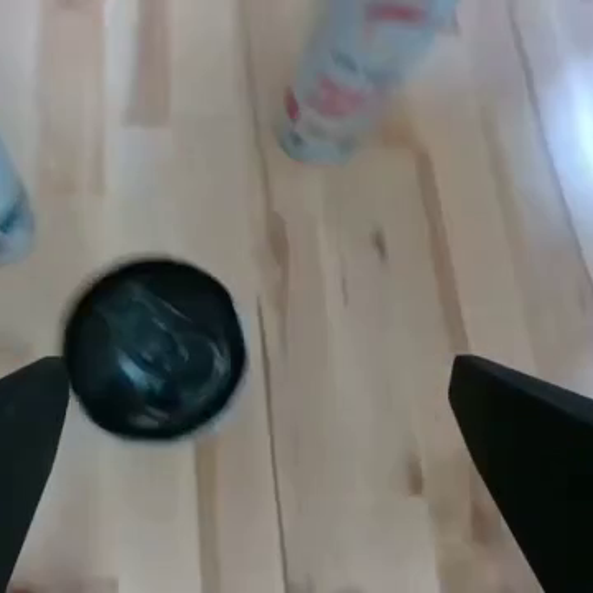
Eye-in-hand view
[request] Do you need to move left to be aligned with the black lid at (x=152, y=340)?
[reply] Yes
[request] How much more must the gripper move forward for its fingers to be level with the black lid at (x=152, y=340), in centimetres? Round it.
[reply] 5cm or so.
